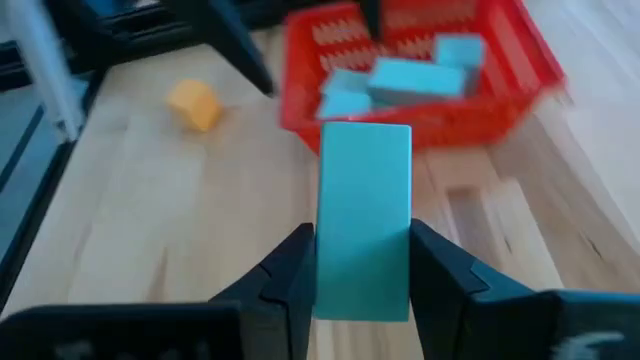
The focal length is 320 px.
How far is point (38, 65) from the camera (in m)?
0.30
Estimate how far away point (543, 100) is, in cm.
22.6
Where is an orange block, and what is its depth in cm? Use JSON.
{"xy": [192, 100], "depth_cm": 26.4}
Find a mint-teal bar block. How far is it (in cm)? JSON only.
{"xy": [365, 153], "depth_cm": 9.8}
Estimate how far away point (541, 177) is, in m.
0.20
